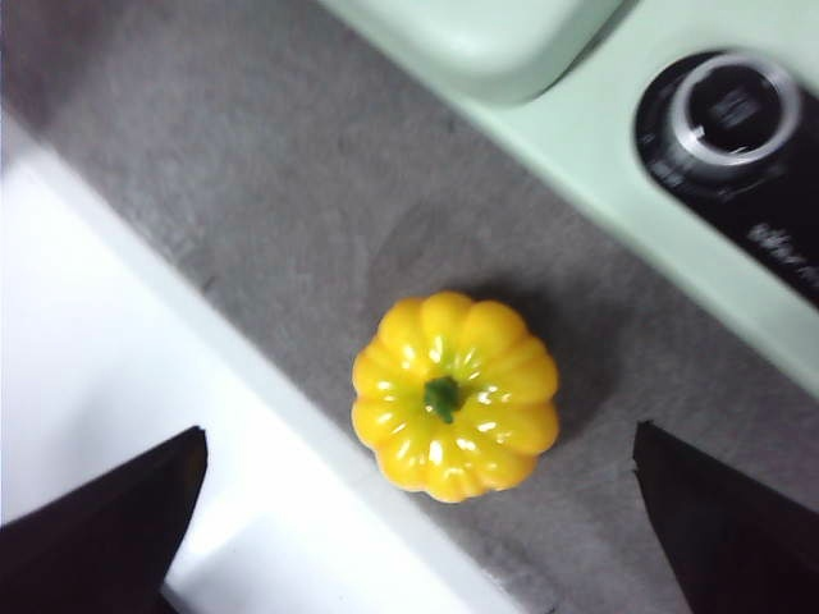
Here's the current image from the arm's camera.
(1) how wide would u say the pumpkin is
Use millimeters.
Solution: 72mm.
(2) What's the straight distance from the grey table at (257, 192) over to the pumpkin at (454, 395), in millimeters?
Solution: 149mm.
